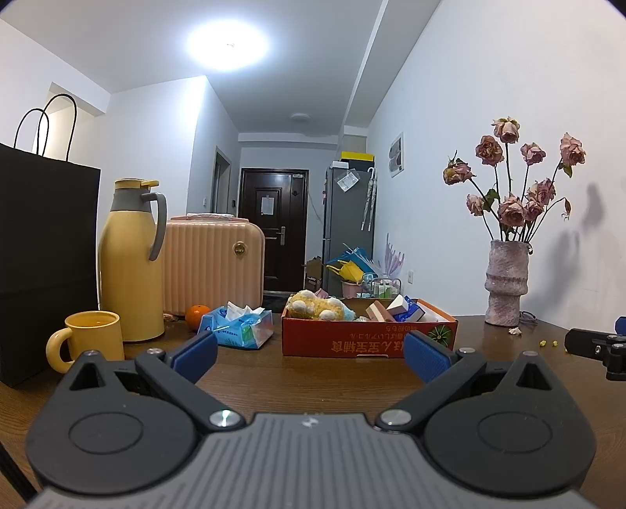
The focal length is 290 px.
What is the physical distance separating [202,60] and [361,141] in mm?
2369

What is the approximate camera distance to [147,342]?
0.49m

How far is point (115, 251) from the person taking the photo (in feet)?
1.46

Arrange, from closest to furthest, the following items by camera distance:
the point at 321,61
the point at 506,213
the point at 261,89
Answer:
the point at 506,213 → the point at 321,61 → the point at 261,89

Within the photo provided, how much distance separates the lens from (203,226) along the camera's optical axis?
2.093 feet

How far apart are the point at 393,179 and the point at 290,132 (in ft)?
8.55

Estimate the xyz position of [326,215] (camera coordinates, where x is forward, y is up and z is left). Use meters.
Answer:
(3.263, 0.510, -0.171)

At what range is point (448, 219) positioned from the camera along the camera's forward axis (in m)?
1.50

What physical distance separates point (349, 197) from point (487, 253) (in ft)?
7.40

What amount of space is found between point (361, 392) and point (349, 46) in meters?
2.75

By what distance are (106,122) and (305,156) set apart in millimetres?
3260

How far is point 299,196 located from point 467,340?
14.852ft

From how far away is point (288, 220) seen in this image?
193.57 inches

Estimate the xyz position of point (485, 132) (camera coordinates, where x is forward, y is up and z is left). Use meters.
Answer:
(1.069, 0.587, -0.794)

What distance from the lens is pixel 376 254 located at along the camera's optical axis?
10.101ft

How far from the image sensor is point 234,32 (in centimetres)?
190.0

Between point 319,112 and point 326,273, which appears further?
point 319,112

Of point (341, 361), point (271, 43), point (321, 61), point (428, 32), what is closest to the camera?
point (341, 361)

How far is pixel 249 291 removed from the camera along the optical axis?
0.66m

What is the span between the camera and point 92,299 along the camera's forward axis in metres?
0.43

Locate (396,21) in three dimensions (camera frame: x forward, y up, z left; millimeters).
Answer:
(1530, 1749, -622)

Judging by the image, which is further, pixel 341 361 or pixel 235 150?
pixel 235 150

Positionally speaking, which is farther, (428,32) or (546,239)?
(428,32)
